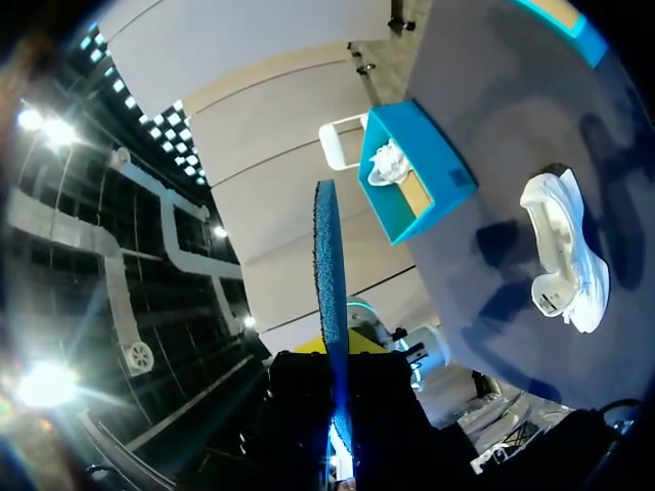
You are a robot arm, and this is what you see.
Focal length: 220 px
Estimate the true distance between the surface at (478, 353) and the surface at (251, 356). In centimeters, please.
630.3
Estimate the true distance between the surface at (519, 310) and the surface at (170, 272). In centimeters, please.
549.8
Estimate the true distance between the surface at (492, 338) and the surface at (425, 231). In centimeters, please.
46.3
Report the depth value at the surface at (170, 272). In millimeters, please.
3753
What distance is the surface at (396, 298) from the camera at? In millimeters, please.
1766
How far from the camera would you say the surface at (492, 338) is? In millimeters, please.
537
